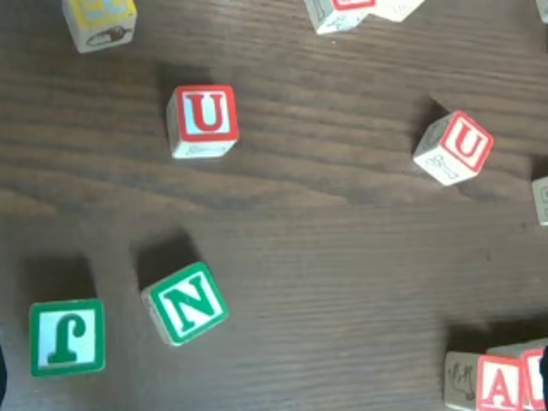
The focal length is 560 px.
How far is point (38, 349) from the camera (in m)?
0.232
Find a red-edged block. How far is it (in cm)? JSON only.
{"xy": [499, 404], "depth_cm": 29.5}
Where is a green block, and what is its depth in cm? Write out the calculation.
Pixel: (186, 303)
Edges: (154, 321), (217, 289)
Size in the image = √((217 − 154)² + (321 − 289)²) = 71 px
True size ≈ 3.2 cm
Distance = focal length × true size ÷ size in the image = 560 × 3.2 ÷ 71 = 25.2 cm
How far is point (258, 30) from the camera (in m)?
0.342
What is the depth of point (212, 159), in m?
0.311
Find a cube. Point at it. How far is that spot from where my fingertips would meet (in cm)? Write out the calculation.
Where the fingertips would meet: pixel (262, 357), depth ≈ 9.5 cm
Cube: pixel (67, 322), depth ≈ 23.8 cm
Ahead = object depth − fingertip depth = 23.8 − 9.5 = 14.3 cm
Right of the fingertips ≈ -8.5 cm
Down from the fingertips ≈ 3.6 cm
Total distance = √(ahead² + right² + down²) = √(14.3² + (-8.5)² + 3.6²) = 17.0 cm
